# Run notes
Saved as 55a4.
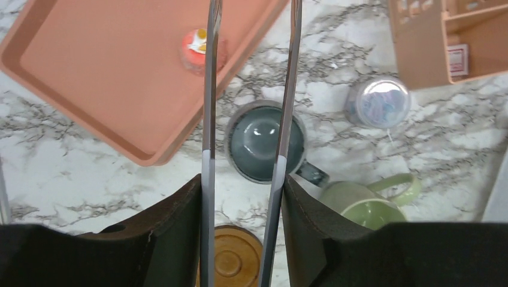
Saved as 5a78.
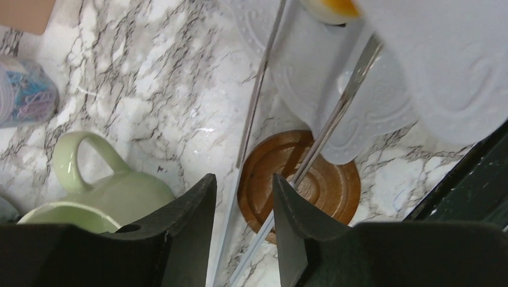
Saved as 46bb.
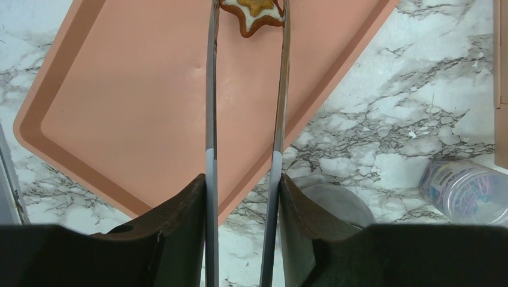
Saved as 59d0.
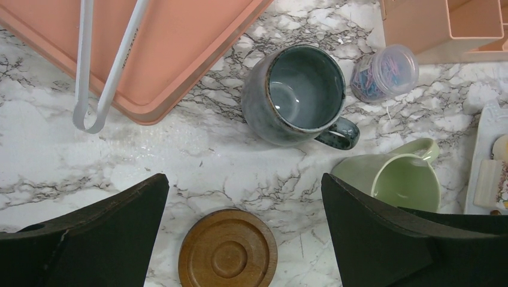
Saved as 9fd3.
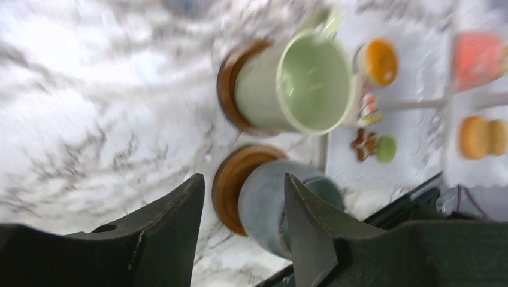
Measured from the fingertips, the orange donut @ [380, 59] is thirty-one centimetres away.
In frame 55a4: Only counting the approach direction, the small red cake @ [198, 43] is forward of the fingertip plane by nineteen centimetres.
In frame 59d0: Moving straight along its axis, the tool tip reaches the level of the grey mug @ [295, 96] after sixteen centimetres.
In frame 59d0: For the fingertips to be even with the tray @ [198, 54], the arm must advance seventeen centimetres.
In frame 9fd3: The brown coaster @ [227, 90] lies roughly fifteen centimetres from the fingertips.
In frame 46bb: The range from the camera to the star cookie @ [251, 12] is eighteen centimetres.
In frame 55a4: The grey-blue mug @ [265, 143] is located nineteen centimetres from the end effector's fingertips.
